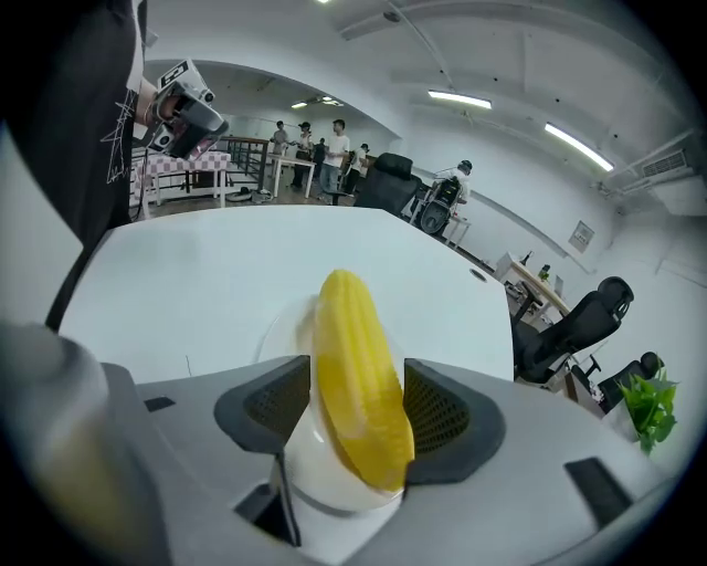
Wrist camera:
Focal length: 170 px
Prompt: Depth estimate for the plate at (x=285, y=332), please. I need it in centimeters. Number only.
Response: 14.9

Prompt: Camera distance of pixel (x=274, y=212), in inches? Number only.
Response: 14.5

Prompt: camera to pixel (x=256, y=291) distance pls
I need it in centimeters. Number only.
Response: 17.7

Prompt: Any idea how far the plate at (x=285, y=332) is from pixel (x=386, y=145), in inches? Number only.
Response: 237.2

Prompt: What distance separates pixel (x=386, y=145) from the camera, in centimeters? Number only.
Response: 438.4

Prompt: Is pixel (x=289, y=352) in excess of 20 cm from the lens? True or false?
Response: false

